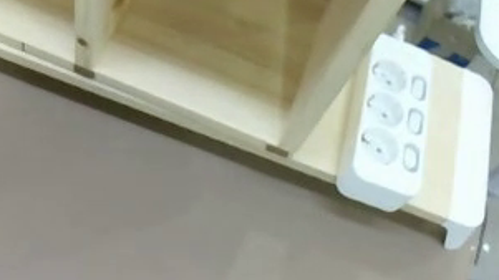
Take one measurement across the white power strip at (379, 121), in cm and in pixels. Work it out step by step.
Real size ≈ 7.6 cm
Edge pixels: (350, 116), (427, 130)
Size in the image = √((427 - 350)² + (130 - 116)²) = 78 px
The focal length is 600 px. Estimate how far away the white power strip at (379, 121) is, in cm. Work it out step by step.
Distance from the camera = focal length × real size / size in the image = 600 × 7.6 / 78 = 58.5 cm
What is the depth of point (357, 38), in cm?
39.4
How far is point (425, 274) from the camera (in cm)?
59.8
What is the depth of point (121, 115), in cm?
57.8
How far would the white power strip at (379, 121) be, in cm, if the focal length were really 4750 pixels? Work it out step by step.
Distance from the camera = focal length × real size / size in the image = 4750 × 7.6 / 78 = 462.8 cm
